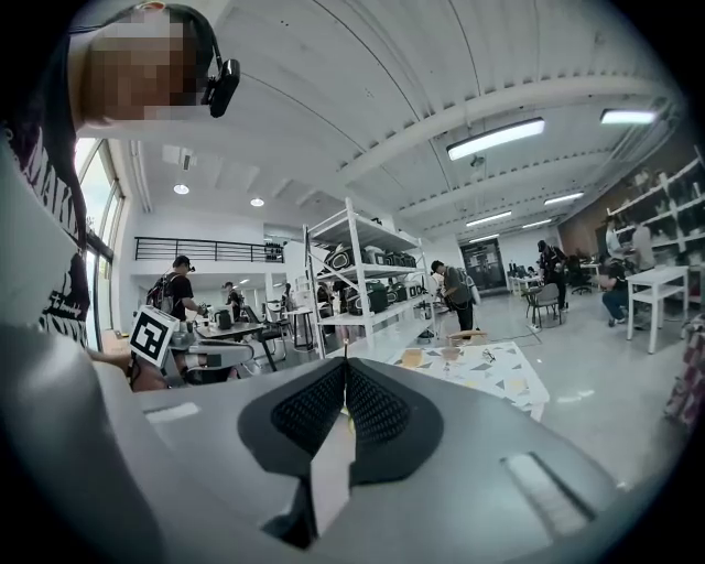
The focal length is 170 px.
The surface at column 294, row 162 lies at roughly 1.62 m from the camera.
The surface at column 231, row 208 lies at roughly 5.27 m from the camera.
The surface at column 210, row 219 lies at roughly 5.02 m from the camera.
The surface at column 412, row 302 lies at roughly 1.88 m from the camera.
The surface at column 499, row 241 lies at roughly 4.06 m from the camera.
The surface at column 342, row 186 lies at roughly 2.11 m from the camera.
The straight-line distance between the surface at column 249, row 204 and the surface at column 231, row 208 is 0.70 m.
